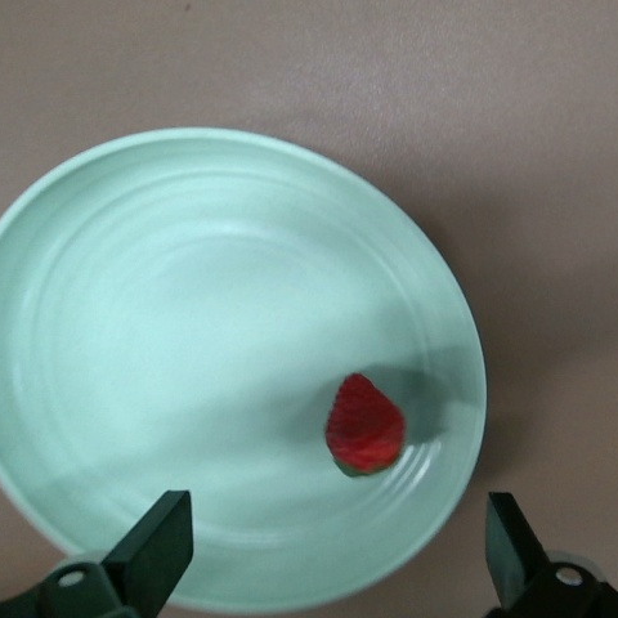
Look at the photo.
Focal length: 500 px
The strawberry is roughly 3.2cm across.
